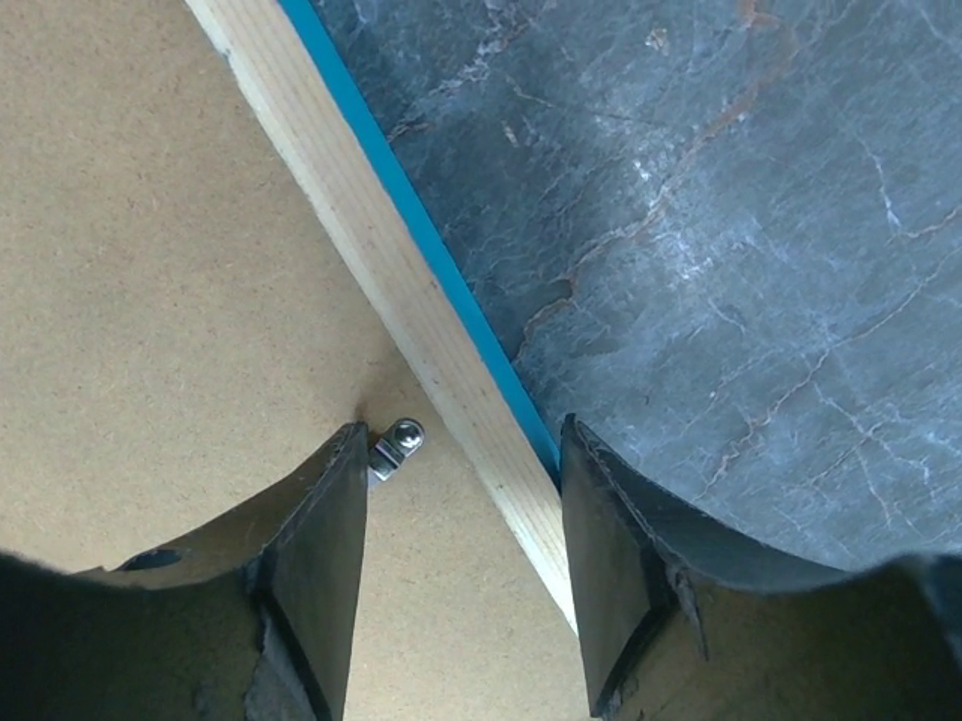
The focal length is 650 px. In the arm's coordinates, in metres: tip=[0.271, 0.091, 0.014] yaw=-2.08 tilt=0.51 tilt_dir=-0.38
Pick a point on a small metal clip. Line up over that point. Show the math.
Small metal clip: pixel (399, 442)
Going straight down, the gripper lands at: (466, 435)
Error right in the image ≈ -0.016 m
Error up in the image ≈ -0.004 m
Image right, in the arm's axes = (cos(yaw), sin(yaw)) = (cos(-2.08), sin(-2.08)) = (-0.487, -0.873)
Image up, in the arm's axes = (-sin(yaw), cos(yaw)) = (0.873, -0.487)
Move = error right * image right + error up * image up = -0.016 * (-0.487, -0.873) + (-0.004) * (0.873, -0.487) = (0.004, 0.016) m
Goal = tip + move = (0.271, 0.091) + (0.004, 0.016) = (0.275, 0.107) m
Length of the move = sqrt(0.004^2 + 0.016^2) = 0.016 m
Lined up already (within 0.02 m)? 0.016 < 0.02, so yes
